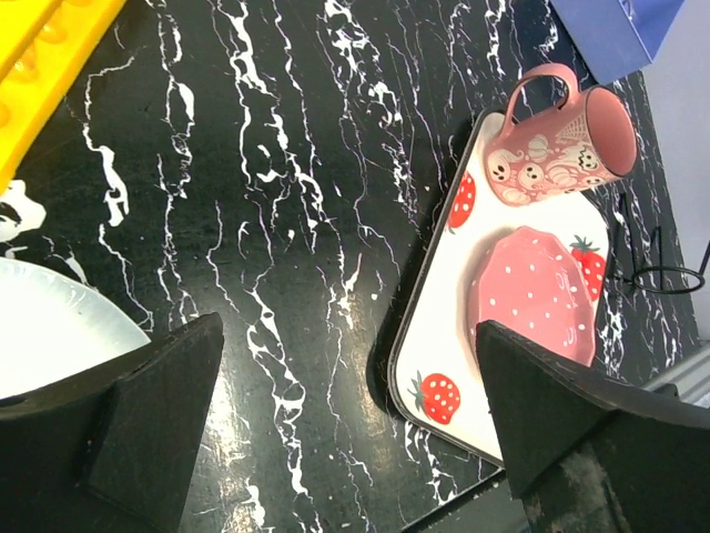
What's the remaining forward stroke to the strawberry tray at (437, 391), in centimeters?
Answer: 9.0cm from the fingertips.
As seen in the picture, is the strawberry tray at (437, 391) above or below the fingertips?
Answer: In the picture, the strawberry tray at (437, 391) is below the fingertips.
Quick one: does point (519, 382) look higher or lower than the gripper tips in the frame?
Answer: Point (519, 382) is lower in the frame.
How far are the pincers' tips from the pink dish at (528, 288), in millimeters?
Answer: approx 370mm
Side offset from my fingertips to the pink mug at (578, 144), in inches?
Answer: It's 7.6in right.
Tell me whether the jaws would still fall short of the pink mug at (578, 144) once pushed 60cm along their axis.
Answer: no
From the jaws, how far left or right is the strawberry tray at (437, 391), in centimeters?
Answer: Roughly 7.5cm right.
